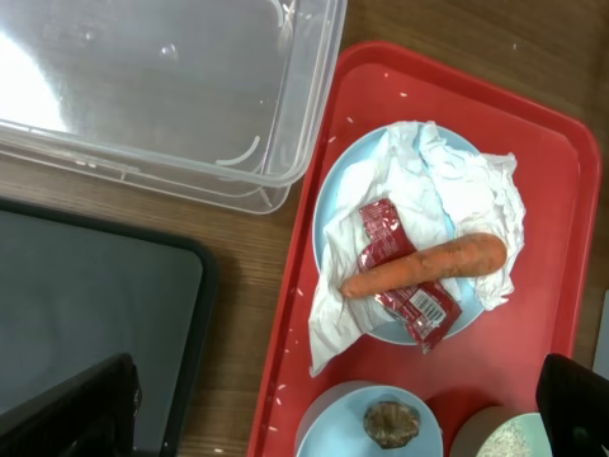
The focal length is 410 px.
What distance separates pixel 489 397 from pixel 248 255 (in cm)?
26.2

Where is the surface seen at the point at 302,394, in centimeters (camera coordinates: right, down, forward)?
(-0.1, 13.3, 33.1)

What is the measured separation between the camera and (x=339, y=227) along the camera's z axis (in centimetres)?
32.5

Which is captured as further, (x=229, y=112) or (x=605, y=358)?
(x=605, y=358)

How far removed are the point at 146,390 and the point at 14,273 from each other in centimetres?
11.7

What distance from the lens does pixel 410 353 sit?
0.353 metres

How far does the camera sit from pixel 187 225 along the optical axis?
1.032ft

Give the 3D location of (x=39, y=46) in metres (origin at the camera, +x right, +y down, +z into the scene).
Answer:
(-0.175, -0.122, 0.290)

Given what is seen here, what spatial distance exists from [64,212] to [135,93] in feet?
0.314

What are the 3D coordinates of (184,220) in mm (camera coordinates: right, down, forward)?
(-88, -6, 314)

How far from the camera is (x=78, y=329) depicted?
0.294m

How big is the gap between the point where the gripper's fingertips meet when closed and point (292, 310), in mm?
237

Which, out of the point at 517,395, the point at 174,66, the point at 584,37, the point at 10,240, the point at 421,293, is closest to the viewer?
the point at 10,240

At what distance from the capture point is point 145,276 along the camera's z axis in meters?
0.304

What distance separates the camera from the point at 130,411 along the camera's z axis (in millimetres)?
97

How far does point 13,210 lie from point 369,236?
0.248m

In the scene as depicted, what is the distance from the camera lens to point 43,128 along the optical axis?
29.0 centimetres

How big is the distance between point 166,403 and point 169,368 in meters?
0.025

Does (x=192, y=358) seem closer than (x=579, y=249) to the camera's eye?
Yes

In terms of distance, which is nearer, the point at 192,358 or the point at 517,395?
the point at 192,358

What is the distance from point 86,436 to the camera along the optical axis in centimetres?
8.3

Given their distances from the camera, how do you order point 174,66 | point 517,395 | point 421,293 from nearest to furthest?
point 174,66 < point 421,293 < point 517,395

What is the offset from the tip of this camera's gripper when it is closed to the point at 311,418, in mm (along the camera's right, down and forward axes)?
(-2, 108, 213)

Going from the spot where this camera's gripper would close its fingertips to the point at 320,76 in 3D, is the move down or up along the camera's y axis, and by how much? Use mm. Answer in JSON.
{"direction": "up", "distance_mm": 120}

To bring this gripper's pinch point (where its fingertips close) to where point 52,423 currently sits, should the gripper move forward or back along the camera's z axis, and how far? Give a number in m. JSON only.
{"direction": "back", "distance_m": 0.023}

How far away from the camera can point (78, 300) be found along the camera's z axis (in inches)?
11.57

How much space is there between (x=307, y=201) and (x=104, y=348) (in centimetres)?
17.7
